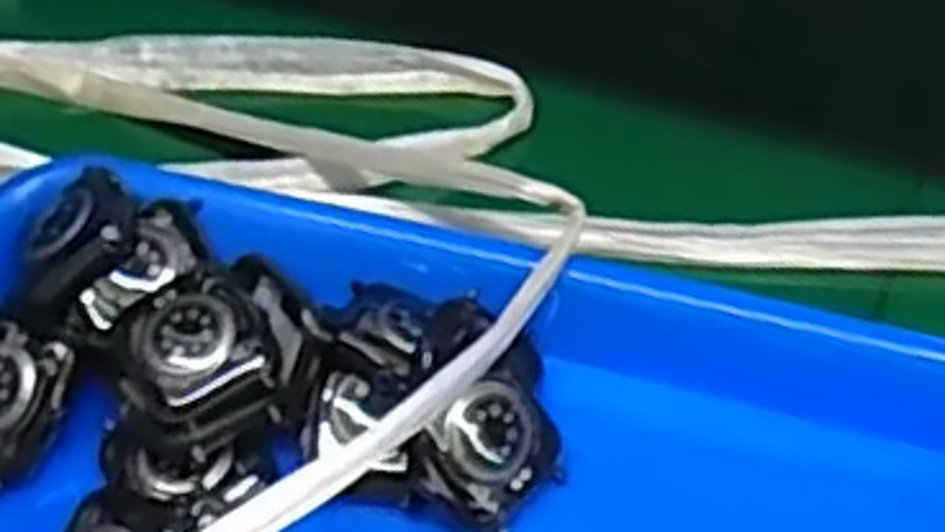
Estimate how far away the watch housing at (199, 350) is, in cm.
38.1
